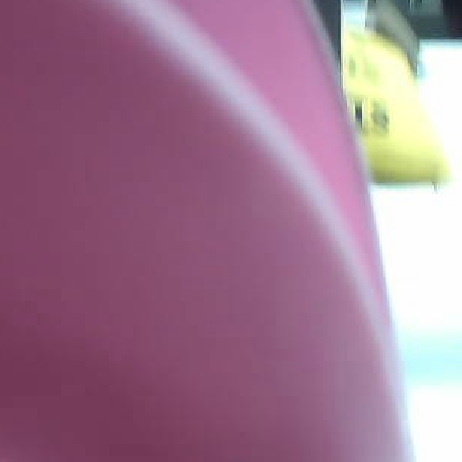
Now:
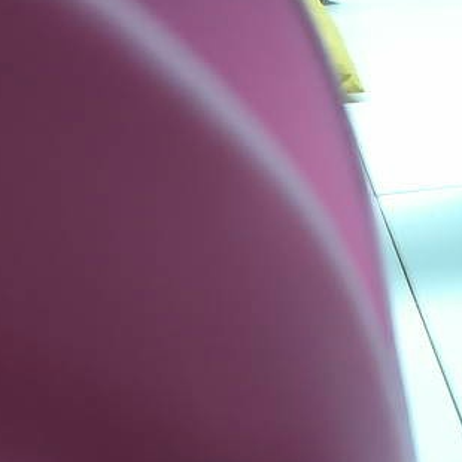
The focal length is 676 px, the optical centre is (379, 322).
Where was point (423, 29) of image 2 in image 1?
out of view
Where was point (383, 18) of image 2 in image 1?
out of view
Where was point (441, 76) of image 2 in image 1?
out of view
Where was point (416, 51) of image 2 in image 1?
out of view
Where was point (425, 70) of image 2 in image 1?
out of view
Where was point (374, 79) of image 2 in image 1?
out of view
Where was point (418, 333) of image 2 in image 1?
out of view
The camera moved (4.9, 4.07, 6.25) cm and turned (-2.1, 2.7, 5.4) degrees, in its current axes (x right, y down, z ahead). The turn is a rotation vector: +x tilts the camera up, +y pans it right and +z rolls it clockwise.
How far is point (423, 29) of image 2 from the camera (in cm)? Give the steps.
Same point in image 1: out of view, so can't triangulate
Depth ≈ 87.5 cm
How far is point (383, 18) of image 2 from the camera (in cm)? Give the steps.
Same point in image 1: out of view, so can't triangulate
Depth ≈ 92.7 cm
